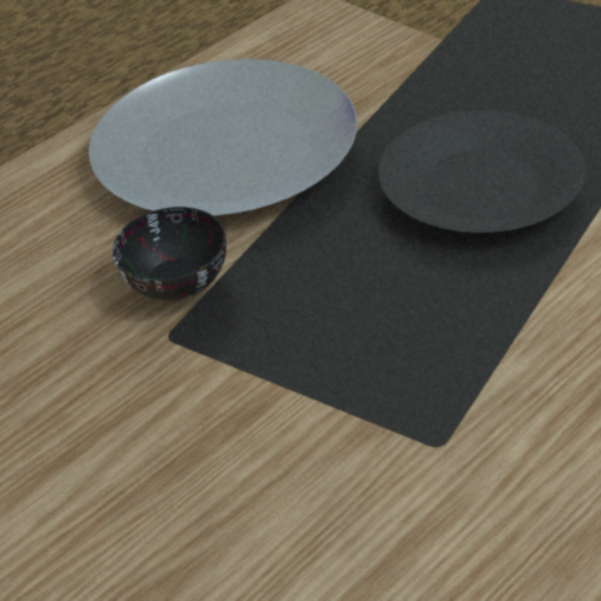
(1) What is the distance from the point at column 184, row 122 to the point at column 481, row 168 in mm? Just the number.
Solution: 318
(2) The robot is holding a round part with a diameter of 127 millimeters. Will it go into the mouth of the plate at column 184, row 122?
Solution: Yes.
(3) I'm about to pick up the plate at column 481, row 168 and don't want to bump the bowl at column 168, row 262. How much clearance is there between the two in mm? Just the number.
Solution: 156
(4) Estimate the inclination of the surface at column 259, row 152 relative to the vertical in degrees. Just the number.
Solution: 90
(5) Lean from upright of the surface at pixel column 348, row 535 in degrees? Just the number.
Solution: 90
